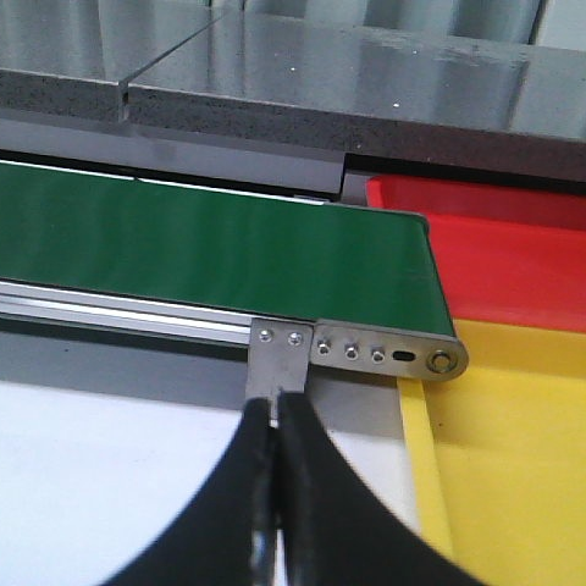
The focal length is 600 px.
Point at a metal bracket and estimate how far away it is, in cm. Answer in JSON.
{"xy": [278, 350], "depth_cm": 32.4}
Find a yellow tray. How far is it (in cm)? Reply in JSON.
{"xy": [538, 448], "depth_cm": 34.4}
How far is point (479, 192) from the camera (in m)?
0.602
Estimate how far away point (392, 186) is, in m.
0.609
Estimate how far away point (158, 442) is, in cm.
32.8
